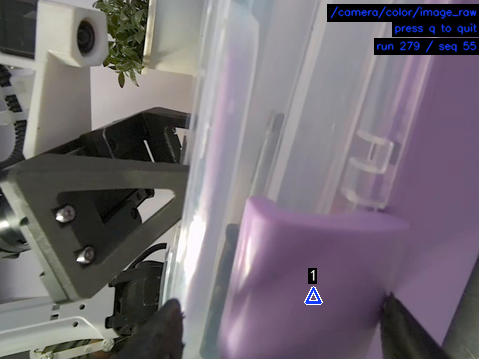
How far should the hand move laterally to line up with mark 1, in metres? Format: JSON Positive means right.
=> {"right_m": 0.009}
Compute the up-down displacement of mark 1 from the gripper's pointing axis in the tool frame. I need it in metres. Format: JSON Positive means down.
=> {"down_m": -0.018}
